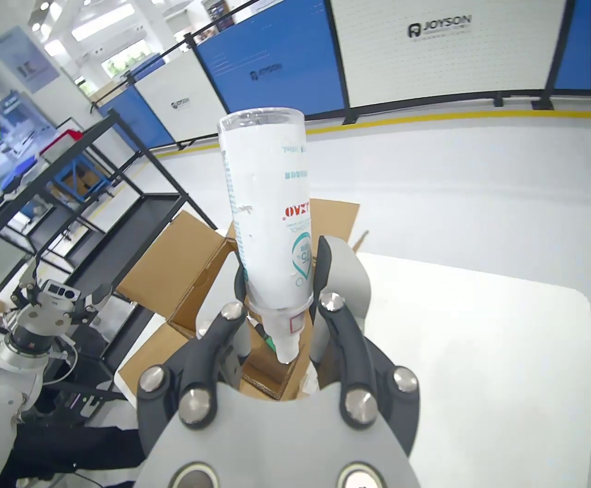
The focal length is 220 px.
I'd like the distance from the camera to the white label at (268, 207). I need it in centimeters. Tell me briefly. 9.5cm.
I'd like the distance from the camera to the spot at pixel (264, 247). I need it in centimeters. Tell me briefly. 10.1cm.
I'd like the distance from the camera to the spot at pixel (189, 436). I need it in centimeters. Tell me briefly. 5.4cm.
